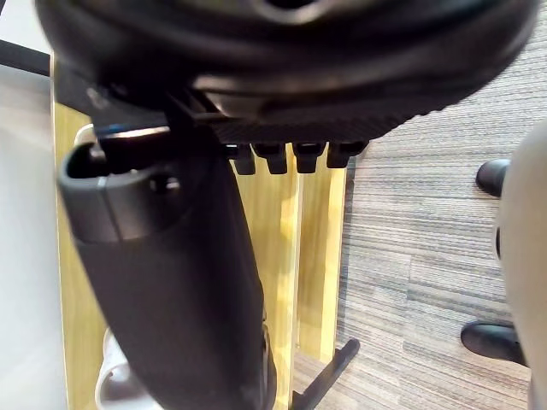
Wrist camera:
From the camera's viewpoint, is point column 524, row 206 closer in than point column 238, row 341? Write 1 for yes and 0 for no. 0
Roughly how far is point column 238, row 341 from point column 520, row 73 in the actual scene in centimeters? Approximately 62.5 centimetres
Find the distance between point column 520, row 73 and the camera. Use centimeters. Approximately 43.5 centimetres
How far apart are point column 276, row 127 and point column 520, row 394 in real space, point to point in centimeters? Approximately 68.0 centimetres
Is the distance from the camera to point column 520, row 394 smaller than the distance from the camera to point column 276, row 127? Write 1 for yes and 0 for no. 0
Which is the far one, point column 450, row 61 or point column 523, row 217? Point column 523, row 217
